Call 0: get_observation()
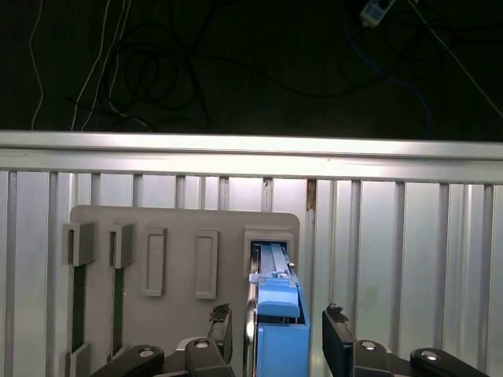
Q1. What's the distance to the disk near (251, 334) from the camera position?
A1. From the viewpoint of this photo, the disk near (251, 334) is 12.5 centimetres away.

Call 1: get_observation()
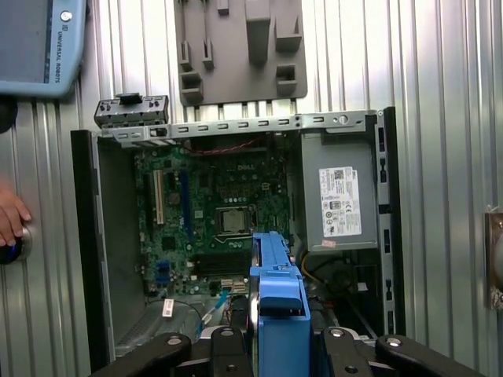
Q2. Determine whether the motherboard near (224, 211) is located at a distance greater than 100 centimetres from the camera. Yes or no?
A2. No

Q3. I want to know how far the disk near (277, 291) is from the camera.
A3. From the lens, the disk near (277, 291) is about 13.4 centimetres away.

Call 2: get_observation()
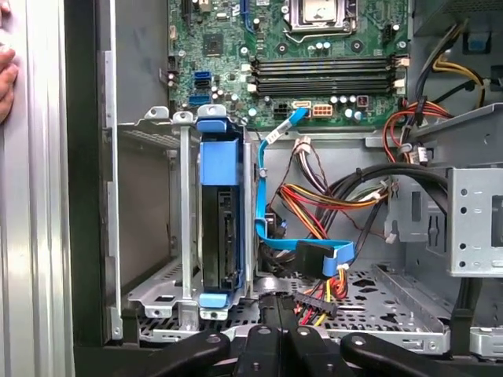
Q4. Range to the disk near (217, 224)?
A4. Relative to the camera, the disk near (217, 224) sits at a depth of 19.2 centimetres.

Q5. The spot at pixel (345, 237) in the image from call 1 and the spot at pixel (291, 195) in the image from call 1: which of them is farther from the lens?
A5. When the spot at pixel (345, 237) in the image from call 1 and the spot at pixel (291, 195) in the image from call 1 are compared by camera distance, the farther is the spot at pixel (291, 195) in the image from call 1.

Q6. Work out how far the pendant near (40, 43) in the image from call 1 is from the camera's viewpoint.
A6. The camera sees the pendant near (40, 43) in the image from call 1 at a depth of 48.4 centimetres.

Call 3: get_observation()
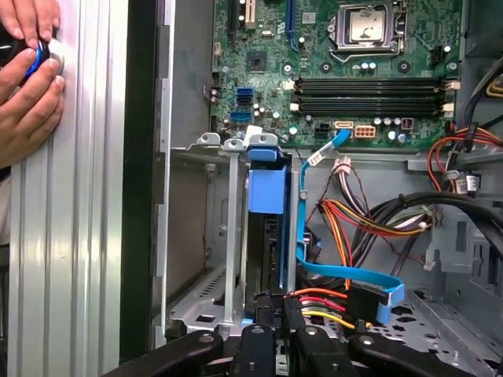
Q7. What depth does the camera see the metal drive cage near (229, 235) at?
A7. Judging by eye, the metal drive cage near (229, 235) is 19.8 centimetres from the camera.

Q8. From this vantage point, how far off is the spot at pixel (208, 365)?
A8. Looking through the camera, the spot at pixel (208, 365) is about 10.3 centimetres away.

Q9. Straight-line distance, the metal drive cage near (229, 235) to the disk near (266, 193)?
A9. distance from the metal drive cage near (229, 235) to the disk near (266, 193) is roughly 3.7 centimetres

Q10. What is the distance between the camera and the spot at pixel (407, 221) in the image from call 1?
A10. The spot at pixel (407, 221) in the image from call 1 appears at a camera distance of 50.5 centimetres.

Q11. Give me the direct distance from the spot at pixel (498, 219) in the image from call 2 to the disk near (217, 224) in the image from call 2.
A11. The spot at pixel (498, 219) in the image from call 2 and the disk near (217, 224) in the image from call 2 are 15.8 centimetres apart.

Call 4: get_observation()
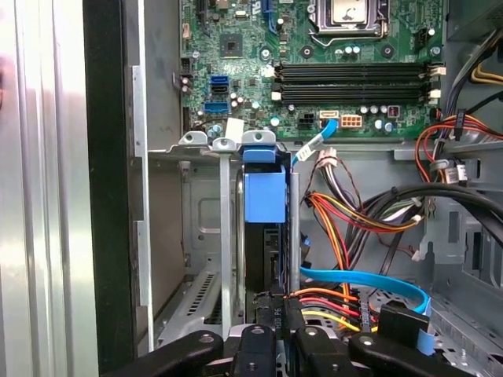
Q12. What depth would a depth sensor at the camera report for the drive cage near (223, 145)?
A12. From where the picture was taken, the drive cage near (223, 145) is about 16.3 centimetres away.

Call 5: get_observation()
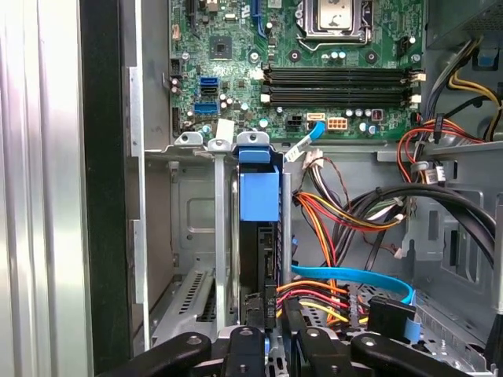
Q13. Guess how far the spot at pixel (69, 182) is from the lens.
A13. In this image, the depth of the spot at pixel (69, 182) is roughly 32.1 centimetres.

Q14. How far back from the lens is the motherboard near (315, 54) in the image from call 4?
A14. The motherboard near (315, 54) in the image from call 4 has a depth from the camera of 29.3 centimetres.

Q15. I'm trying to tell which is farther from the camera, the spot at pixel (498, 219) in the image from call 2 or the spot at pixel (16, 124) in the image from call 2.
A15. Between the spot at pixel (16, 124) in the image from call 2 and the spot at pixel (498, 219) in the image from call 2, the one that lies farther from the camera is the spot at pixel (16, 124) in the image from call 2.

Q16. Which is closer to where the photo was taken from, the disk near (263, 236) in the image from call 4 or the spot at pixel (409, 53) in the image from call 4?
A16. Measured from the camera, the closer of the disk near (263, 236) in the image from call 4 and the spot at pixel (409, 53) in the image from call 4 is the disk near (263, 236) in the image from call 4.

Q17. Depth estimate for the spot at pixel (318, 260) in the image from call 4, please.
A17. The estimated depth of the spot at pixel (318, 260) in the image from call 4 from the camera is 32.0 centimetres.

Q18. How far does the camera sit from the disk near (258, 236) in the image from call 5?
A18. From the lens, the disk near (258, 236) in the image from call 5 is about 17.5 centimetres away.

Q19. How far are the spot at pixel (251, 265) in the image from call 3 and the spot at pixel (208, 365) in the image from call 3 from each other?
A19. The actual distance between the spot at pixel (251, 265) in the image from call 3 and the spot at pixel (208, 365) in the image from call 3 is close to 9.6 centimetres.

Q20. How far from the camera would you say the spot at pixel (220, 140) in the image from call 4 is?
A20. Relative to the camera, the spot at pixel (220, 140) in the image from call 4 sits at a depth of 16.2 centimetres.

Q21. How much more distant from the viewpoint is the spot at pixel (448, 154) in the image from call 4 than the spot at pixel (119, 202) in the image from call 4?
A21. With the spot at pixel (119, 202) in the image from call 4 set to zero depth, the spot at pixel (448, 154) in the image from call 4 sits at 12.0 centimetres.

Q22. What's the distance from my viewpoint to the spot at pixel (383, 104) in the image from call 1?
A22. The z-distance from the camera to the spot at pixel (383, 104) in the image from call 1 is 49.9 centimetres.

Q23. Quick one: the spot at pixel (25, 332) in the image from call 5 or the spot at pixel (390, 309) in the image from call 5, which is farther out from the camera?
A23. Given the spot at pixel (390, 309) in the image from call 5 and the spot at pixel (25, 332) in the image from call 5, the farther one from the lens is the spot at pixel (25, 332) in the image from call 5.

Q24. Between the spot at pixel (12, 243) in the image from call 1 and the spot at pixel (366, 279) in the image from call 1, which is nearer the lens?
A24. Of the spot at pixel (366, 279) in the image from call 1 and the spot at pixel (12, 243) in the image from call 1, the one in front from the camera's view is the spot at pixel (366, 279) in the image from call 1.

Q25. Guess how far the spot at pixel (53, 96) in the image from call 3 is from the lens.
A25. The camera is separated from the spot at pixel (53, 96) in the image from call 3 by 36.6 centimetres.

